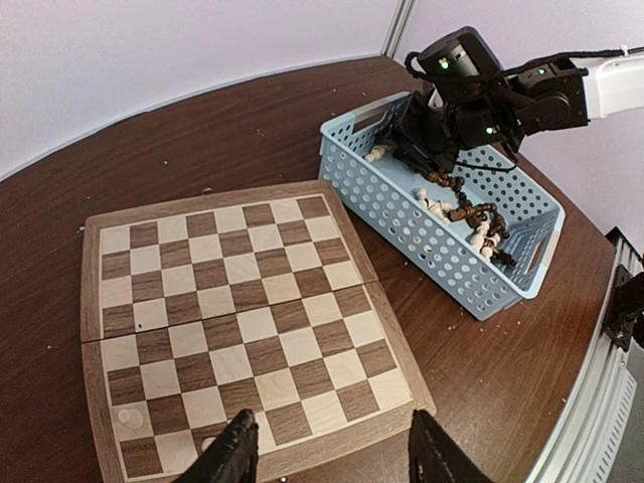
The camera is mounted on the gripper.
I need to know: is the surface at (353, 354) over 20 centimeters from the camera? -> yes
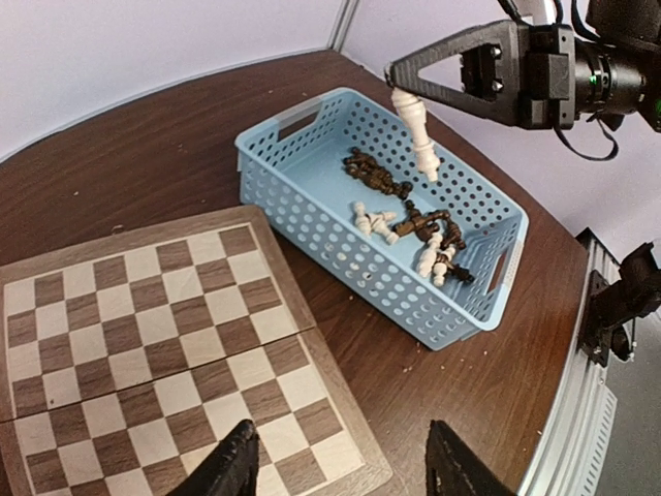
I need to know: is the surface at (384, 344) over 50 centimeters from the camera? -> no
